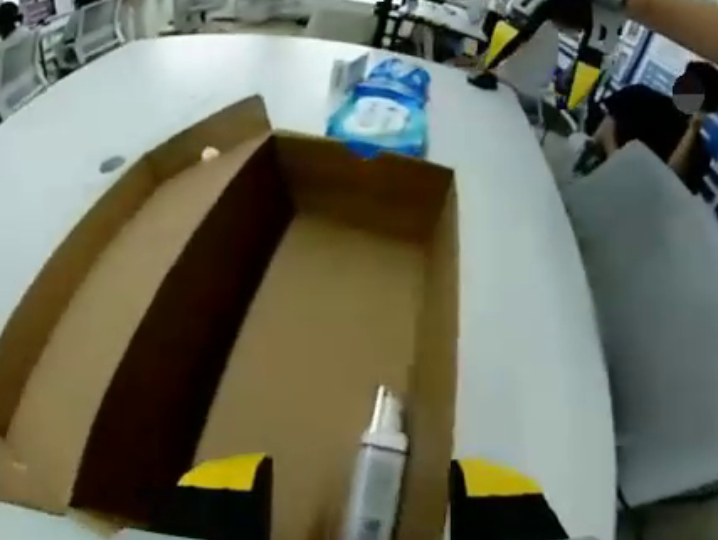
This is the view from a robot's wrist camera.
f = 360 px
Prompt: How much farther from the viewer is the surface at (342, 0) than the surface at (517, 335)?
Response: approximately 1.448m

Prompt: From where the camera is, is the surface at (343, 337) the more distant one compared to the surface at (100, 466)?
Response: yes

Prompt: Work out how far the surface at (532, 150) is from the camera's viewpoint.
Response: approximately 0.559m

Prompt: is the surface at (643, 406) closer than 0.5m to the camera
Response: yes

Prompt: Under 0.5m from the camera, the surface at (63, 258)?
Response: yes

